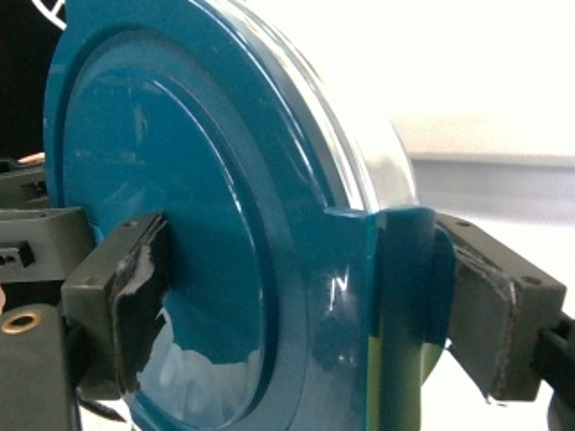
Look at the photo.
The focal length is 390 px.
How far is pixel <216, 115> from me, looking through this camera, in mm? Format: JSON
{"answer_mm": 79}
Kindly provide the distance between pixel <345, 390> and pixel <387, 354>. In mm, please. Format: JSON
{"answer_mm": 10}
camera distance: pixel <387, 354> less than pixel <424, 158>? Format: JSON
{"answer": true}
